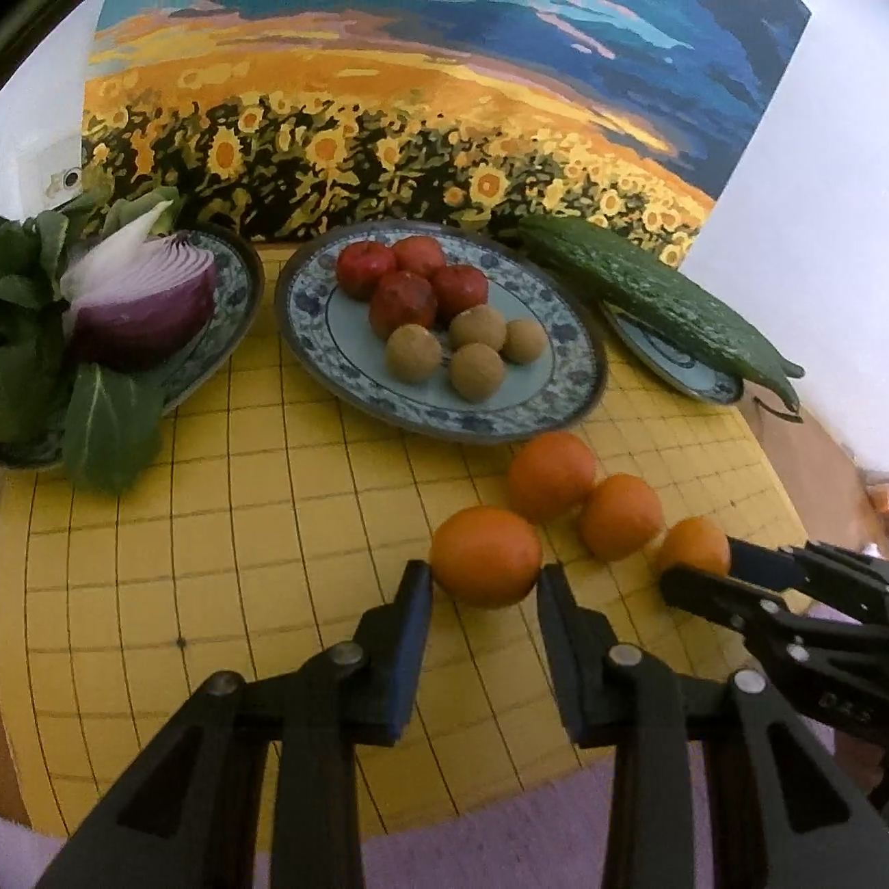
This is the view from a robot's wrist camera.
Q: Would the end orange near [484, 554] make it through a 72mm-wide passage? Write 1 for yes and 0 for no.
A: 1
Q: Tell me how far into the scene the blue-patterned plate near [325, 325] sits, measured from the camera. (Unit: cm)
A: I'd say 18.0cm.
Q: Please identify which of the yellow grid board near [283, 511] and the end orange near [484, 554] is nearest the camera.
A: Going with the end orange.
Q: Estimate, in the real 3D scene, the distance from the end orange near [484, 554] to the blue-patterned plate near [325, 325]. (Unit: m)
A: I'd say 0.135m.
